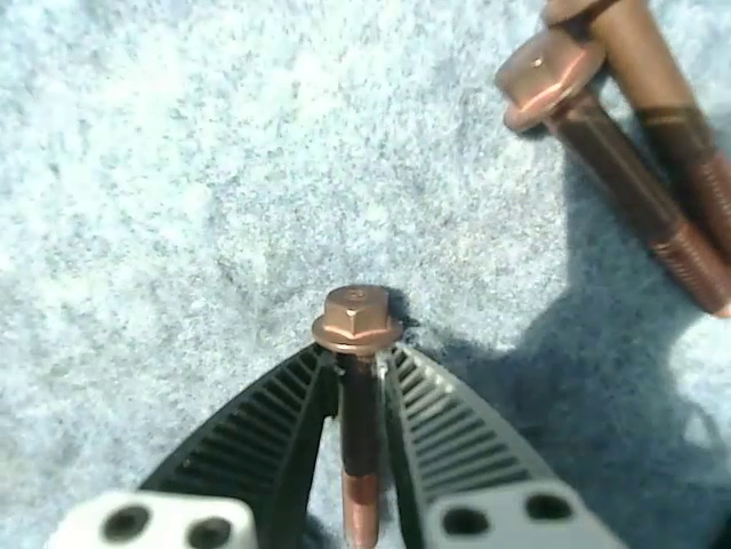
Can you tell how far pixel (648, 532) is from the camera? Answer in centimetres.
about 14.2 centimetres
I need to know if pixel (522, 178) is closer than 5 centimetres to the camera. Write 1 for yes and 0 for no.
0
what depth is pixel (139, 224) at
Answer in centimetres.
about 11.8 centimetres
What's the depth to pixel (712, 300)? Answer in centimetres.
about 11.0 centimetres
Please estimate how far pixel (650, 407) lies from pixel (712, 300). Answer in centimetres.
about 3.3 centimetres
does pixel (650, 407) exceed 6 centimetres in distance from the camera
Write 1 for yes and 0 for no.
1
